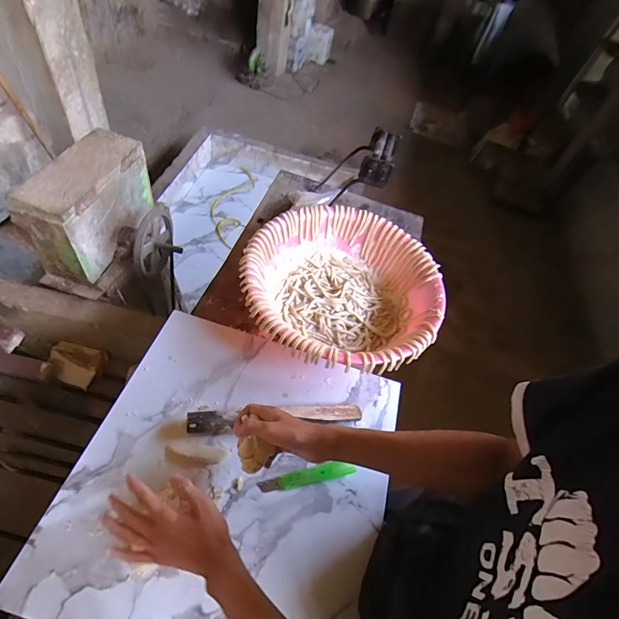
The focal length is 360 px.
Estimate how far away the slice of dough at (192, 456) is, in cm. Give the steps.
Edge pixels: (164, 454), (225, 456)
Physical size ≈ 9.9 cm
Apparent size = √((225 − 164)² + (456 − 454)²) = 61 px
Depth = focal length × physical size ÷ apparent size = 360 × 9.9 ÷ 61 = 58.4 cm
